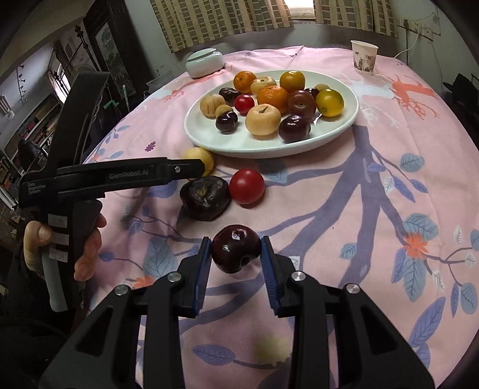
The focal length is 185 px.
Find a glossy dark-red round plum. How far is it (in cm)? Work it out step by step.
Pixel: (235, 248)
Opposite edges: (214, 262), (255, 232)
Size in the image = √((255 − 214)² + (262 − 232)²) = 51 px
Actual size ≈ 3.3 cm
Depth = focal length × actual size ÷ size in the image = 185 × 3.3 ÷ 51 = 12.0 cm
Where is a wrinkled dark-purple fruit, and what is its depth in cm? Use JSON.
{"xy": [205, 197], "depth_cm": 16.5}
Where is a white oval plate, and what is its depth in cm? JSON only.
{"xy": [344, 126], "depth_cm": 15.5}
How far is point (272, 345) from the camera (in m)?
0.091
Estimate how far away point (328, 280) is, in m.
0.113
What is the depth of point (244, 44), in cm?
92.8
